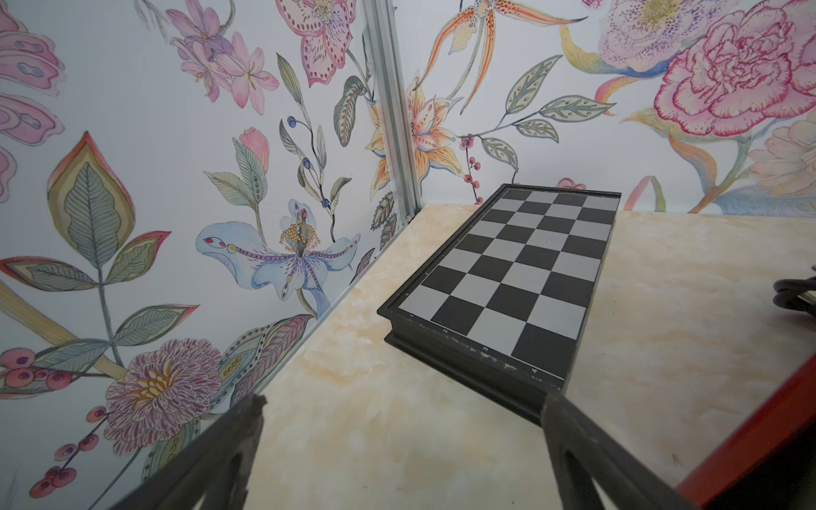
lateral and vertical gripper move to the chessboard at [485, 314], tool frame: Right by 2.7 inches and down by 2.7 inches.
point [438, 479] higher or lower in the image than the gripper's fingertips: Lower.
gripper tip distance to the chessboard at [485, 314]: 6.5 inches.
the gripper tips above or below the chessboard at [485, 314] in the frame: Below.
